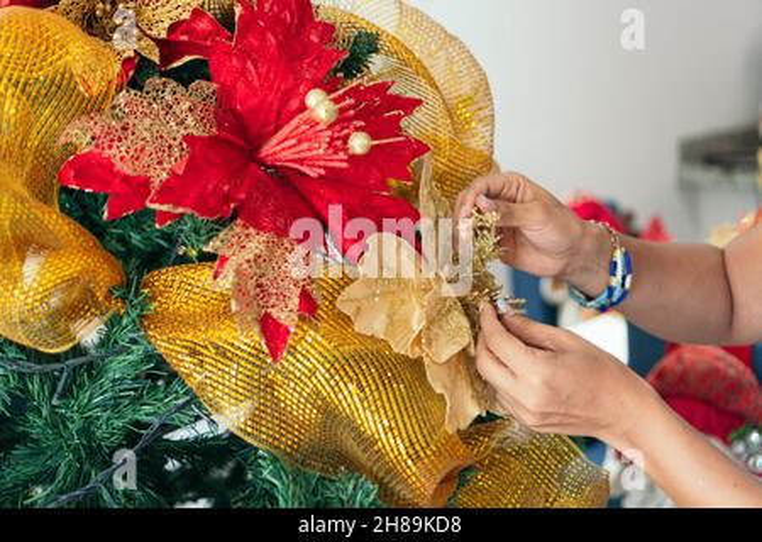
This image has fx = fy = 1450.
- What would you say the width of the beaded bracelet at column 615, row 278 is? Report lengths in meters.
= 0.07
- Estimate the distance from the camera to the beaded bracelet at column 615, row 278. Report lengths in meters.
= 1.27
